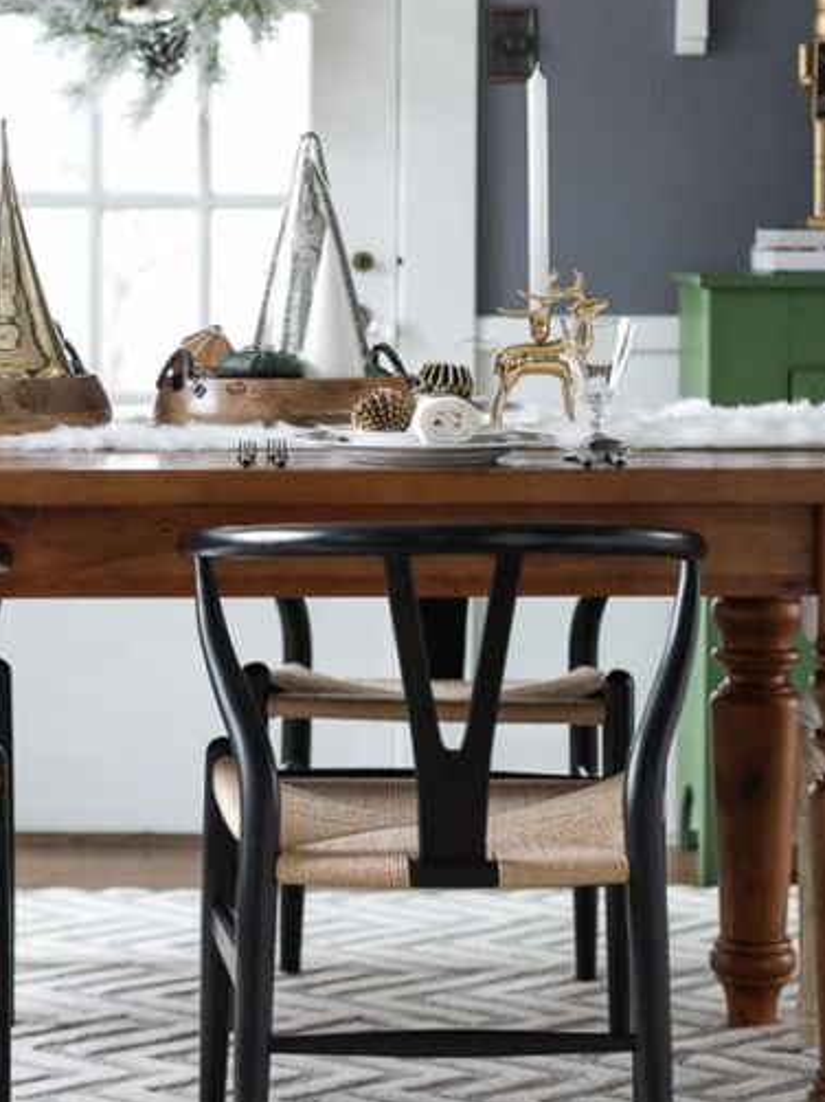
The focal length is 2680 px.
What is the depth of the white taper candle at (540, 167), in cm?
298.8
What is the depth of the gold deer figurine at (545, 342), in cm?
307.8
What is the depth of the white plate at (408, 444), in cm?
287.9
